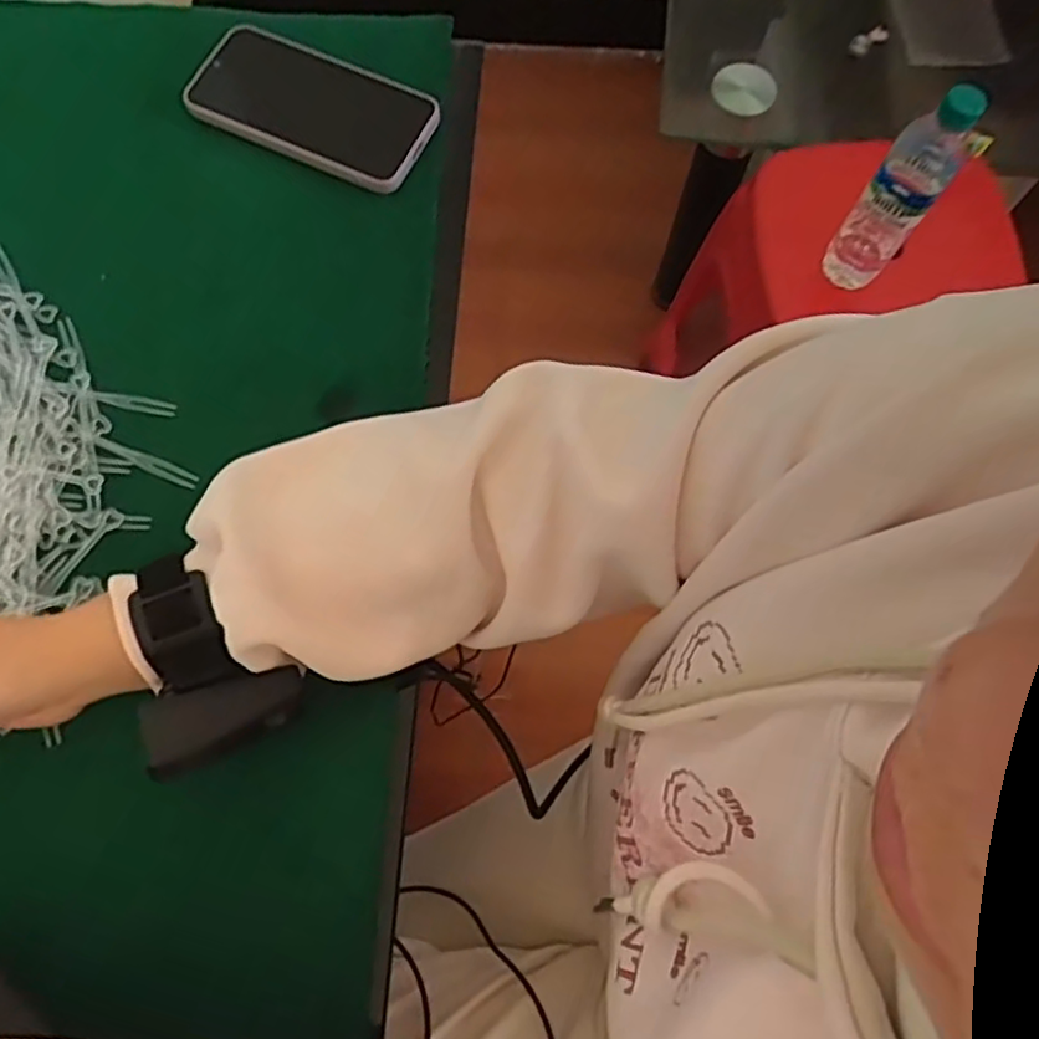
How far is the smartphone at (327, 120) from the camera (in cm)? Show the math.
Edges: (203, 59), (425, 150)
Actual size across the line of sight ~ 16.0 cm
Size in the image = sqrt((425 - 203)**2 + (150 - 59)**2) = 240 px
Focal length ~ 790 px
Distance = focal length * actual size / size in the image = 790 * 16.0 / 240 = 52.7 cm
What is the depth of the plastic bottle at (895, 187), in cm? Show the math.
Edges: (978, 86), (832, 284)
Actual size across the line of sight ~ 23.8 cm
Size in the image = sqrt((978 - 832)**2 + (284 - 86)**2) = 246 px
Distance = focal length * actual size / size in the image = 790 * 23.8 / 246 = 76.4 cm
